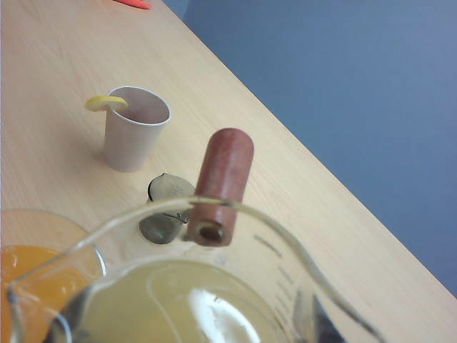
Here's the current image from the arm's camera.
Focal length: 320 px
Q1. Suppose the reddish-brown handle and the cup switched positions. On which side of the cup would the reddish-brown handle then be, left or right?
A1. left

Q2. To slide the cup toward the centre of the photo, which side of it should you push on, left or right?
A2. left

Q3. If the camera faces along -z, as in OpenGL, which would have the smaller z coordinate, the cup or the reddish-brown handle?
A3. the cup

